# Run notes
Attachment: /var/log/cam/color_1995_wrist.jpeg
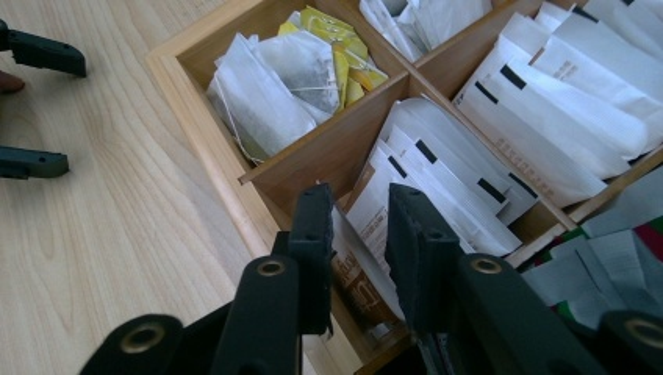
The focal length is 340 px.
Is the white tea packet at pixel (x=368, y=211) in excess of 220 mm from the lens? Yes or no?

No.

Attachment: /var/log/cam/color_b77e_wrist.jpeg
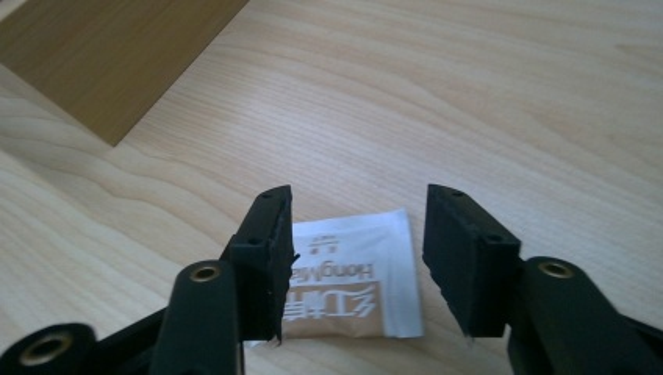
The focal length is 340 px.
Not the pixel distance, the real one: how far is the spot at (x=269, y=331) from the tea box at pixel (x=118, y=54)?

About 177 mm, straight-line.

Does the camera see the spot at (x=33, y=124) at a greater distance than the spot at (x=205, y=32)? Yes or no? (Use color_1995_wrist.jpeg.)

Yes.

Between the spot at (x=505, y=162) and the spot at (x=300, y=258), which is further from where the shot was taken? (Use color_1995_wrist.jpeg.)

The spot at (x=505, y=162) is farther.

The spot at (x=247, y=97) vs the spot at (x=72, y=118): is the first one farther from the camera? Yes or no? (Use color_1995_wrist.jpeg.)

No.

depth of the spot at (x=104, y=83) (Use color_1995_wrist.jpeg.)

The depth is 248 mm.

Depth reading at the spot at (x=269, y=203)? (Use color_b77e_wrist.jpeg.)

Estimated at 91 mm.

